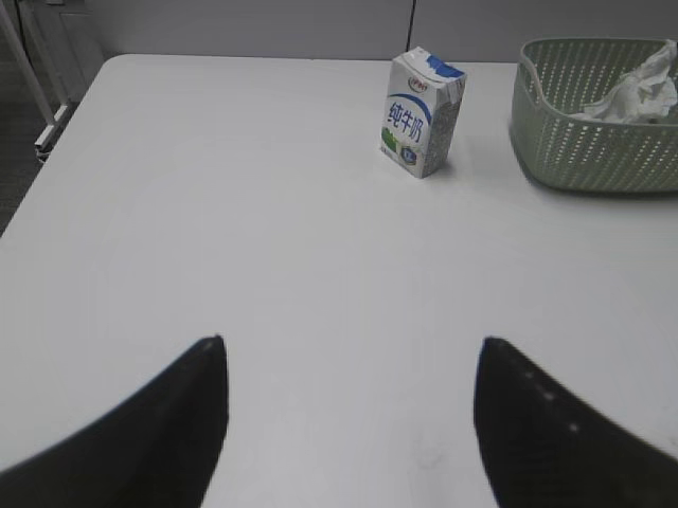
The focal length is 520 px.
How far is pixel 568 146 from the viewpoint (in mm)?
471

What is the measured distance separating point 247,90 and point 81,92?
1.216 m

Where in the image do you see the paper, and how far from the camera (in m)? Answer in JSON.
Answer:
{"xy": [635, 92], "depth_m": 0.507}

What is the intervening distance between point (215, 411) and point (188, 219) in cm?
39.6

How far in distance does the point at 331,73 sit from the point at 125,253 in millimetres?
353

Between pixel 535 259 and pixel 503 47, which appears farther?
pixel 503 47

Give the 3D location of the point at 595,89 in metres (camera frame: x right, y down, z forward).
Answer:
(0.285, -0.167, 0.590)

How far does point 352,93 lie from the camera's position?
63.6cm

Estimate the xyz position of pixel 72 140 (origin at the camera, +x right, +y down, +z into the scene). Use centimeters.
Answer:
(-28.5, -10.4, 55.6)

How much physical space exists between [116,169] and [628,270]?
49.2cm

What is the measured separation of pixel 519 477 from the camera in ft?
0.312

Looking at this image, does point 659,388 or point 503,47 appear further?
point 503,47

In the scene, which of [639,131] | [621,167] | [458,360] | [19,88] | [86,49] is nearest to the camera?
[458,360]

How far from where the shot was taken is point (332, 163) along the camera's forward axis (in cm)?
54.4

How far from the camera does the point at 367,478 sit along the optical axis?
0.333 m

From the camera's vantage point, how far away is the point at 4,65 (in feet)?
6.573

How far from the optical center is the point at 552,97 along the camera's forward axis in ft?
1.959

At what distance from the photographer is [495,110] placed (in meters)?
0.622
